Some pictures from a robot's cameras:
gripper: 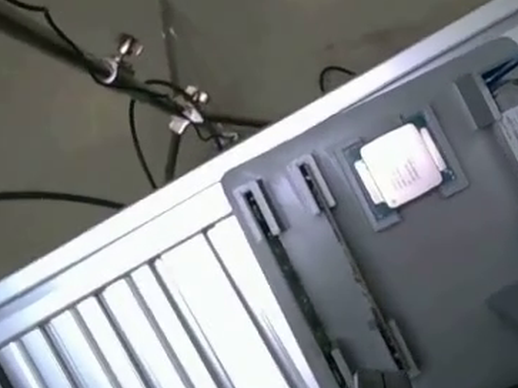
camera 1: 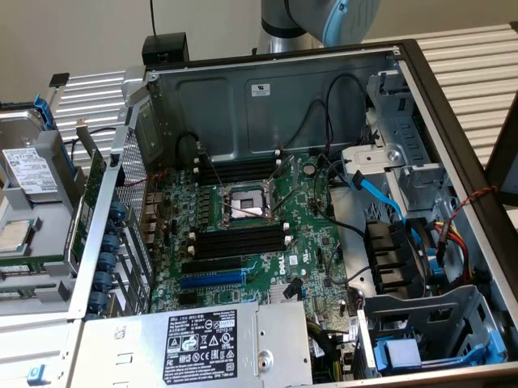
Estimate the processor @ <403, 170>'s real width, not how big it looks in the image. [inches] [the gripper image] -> 2.0
